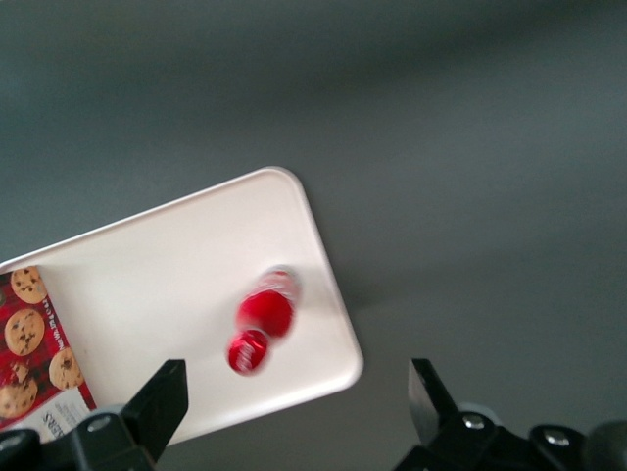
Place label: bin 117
(1) Of the tray at (147, 286) and the bottle at (262, 322), which is a longer way from the camera?
Solution: the tray
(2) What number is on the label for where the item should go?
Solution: Bin 117
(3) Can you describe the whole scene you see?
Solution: A pale, rounded-corner tray sits on a plain dark grey-green surface. A red-capped bottle with a red label lies on it, and a red package with pictures of chocolate chip cookies is at the left edge of the view. Your black gripper fingers show along the bottom.
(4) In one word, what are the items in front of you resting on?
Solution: Tray
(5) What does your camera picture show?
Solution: It shows a red-capped bottle and a red cookie package on a pale tray, with black gripper fingers at the bottom of the view.
